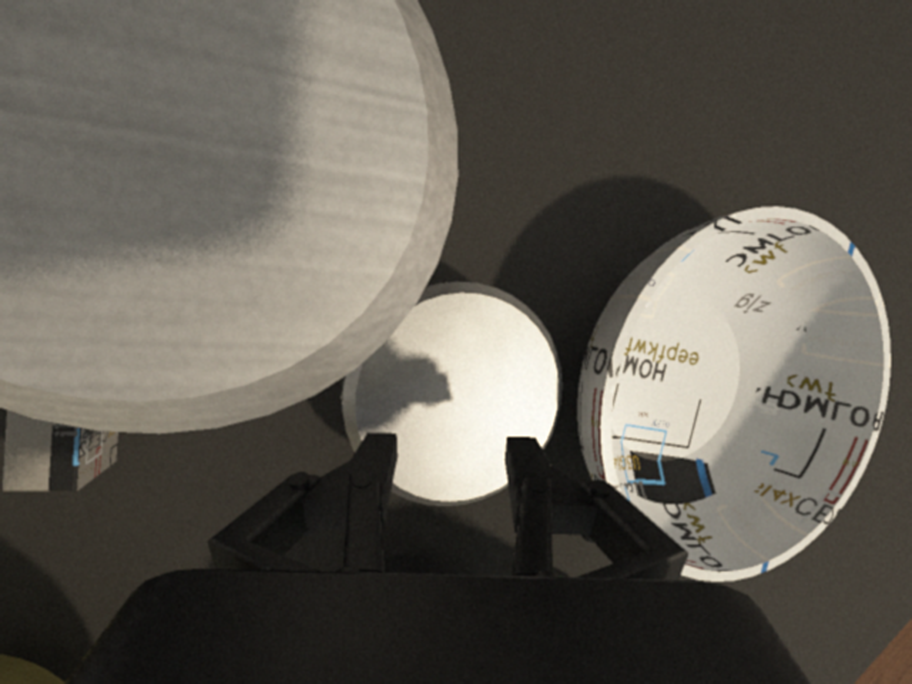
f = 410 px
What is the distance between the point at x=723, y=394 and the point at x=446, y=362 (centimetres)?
16.9 cm

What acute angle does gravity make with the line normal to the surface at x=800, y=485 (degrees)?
72°

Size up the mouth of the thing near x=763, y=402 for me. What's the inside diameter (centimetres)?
14.8 cm

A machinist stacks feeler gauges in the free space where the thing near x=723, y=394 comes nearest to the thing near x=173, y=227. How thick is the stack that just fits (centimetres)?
8.7 cm

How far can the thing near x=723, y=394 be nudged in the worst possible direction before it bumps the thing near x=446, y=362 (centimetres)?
0.8 cm

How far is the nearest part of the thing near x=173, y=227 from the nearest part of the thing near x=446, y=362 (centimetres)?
0.9 cm

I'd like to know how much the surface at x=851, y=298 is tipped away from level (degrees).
82°

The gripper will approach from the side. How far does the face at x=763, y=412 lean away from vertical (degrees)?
50°

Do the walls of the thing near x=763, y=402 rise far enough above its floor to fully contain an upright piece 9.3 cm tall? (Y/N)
N

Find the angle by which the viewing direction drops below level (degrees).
72°

